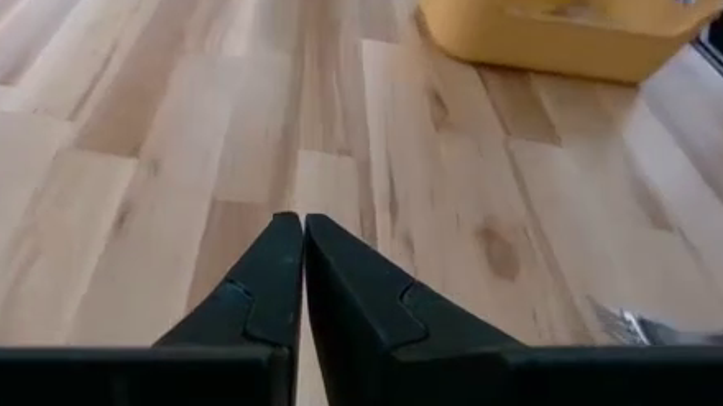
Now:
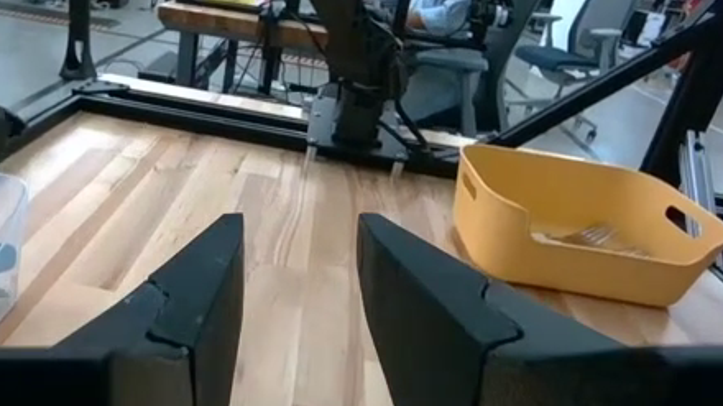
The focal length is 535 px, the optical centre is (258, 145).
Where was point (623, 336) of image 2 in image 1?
[589, 119]
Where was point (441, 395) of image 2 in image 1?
on the gripper
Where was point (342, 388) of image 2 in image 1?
[270, 178]
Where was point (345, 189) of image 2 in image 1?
out of view
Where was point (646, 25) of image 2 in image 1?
out of view
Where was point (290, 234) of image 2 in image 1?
[228, 17]
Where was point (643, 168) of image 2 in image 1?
out of view
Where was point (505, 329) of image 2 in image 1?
on the gripper
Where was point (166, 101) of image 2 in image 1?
out of view
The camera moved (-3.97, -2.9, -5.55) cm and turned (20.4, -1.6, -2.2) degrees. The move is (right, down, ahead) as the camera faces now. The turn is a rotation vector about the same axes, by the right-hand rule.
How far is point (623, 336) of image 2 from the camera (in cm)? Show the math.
Match in image 1: (589, 119)
Lens distortion: small
Corrected for the turn = (589, 119) rotated by (-20.4, 1.6, 2.2) degrees = (625, 331)
Disparity in y = 331 - 336 = -5 px, too small to triangulate
Estimated depth ≈ 41.4 cm
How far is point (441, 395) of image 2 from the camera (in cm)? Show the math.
Match in image 1: it moves with the camera, so can't triangulate
Estimated depth ≈ 7.0 cm
